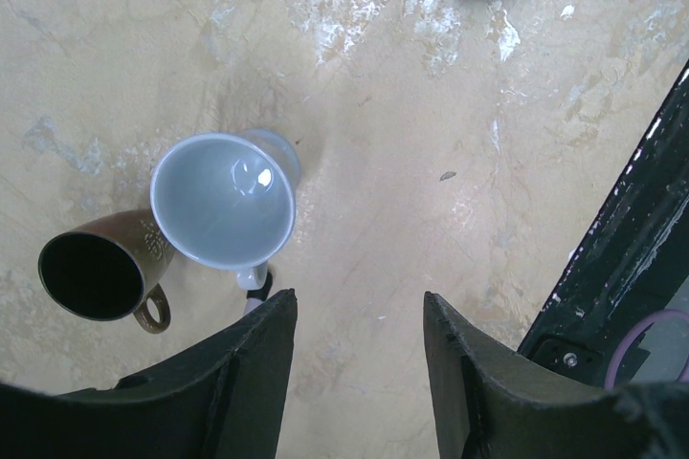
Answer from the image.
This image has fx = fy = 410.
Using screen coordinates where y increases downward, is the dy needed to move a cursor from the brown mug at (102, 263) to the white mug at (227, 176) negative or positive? Negative.
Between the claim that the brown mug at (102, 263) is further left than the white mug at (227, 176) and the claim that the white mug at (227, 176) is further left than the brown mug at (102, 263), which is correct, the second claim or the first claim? The first claim.
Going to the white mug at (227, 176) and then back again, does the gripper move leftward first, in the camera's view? Yes.
